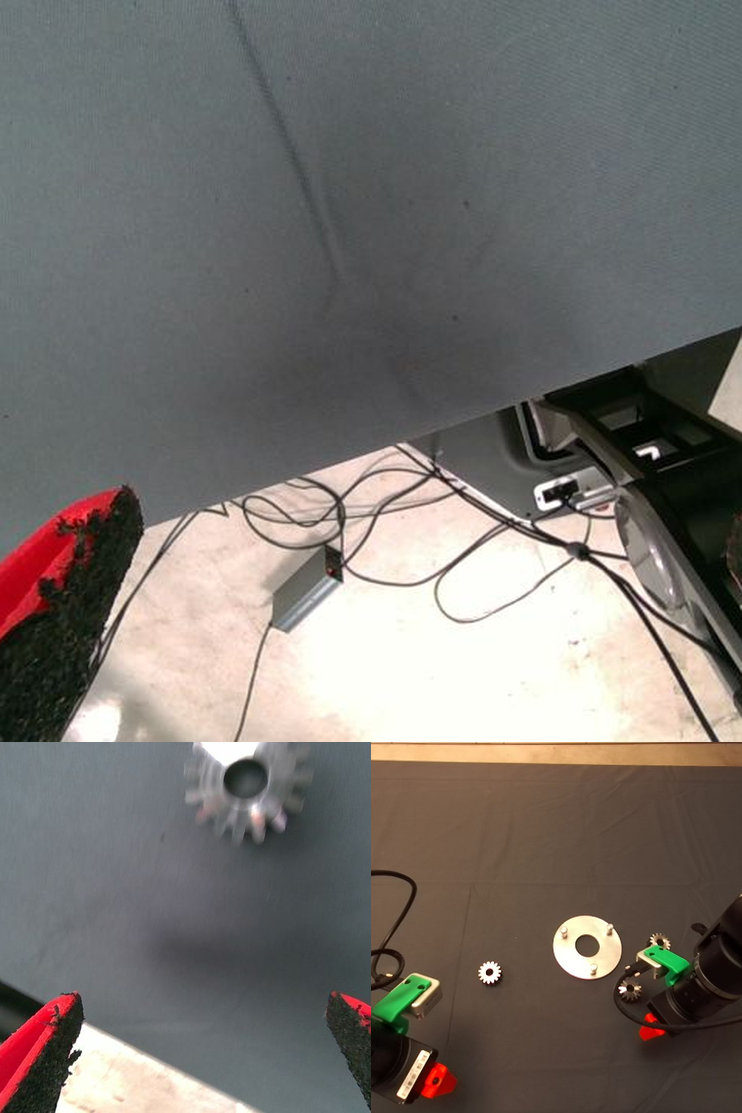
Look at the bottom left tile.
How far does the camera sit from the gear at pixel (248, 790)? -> 11.8 centimeters
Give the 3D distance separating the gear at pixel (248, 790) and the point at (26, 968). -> 16.8 centimeters
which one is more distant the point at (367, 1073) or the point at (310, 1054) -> The point at (310, 1054)
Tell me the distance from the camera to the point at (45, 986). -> 19.7 centimeters
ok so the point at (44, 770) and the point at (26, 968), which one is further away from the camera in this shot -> The point at (26, 968)
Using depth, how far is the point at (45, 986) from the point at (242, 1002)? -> 13.0 centimeters
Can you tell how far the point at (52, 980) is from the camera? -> 19.3 centimeters
